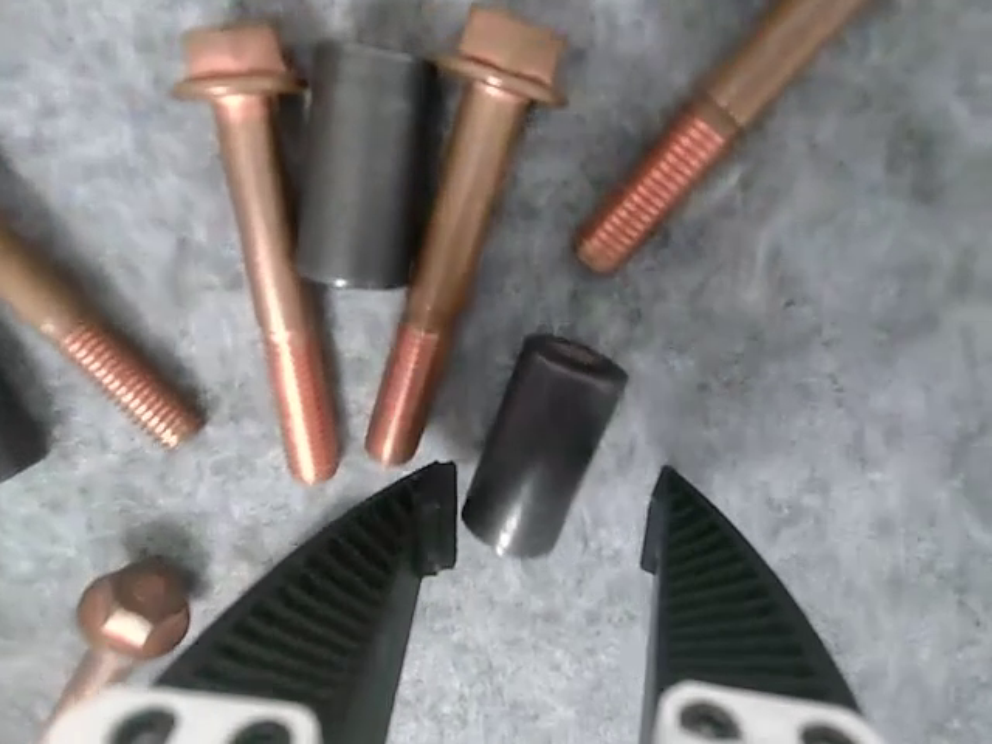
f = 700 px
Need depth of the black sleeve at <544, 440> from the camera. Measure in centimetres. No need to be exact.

Looks like 11 cm.

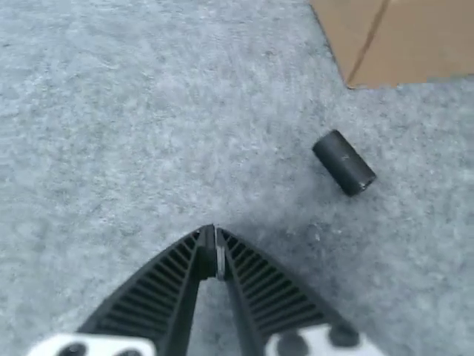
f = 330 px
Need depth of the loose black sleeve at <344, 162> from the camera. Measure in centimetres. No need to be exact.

Looks like 18 cm.

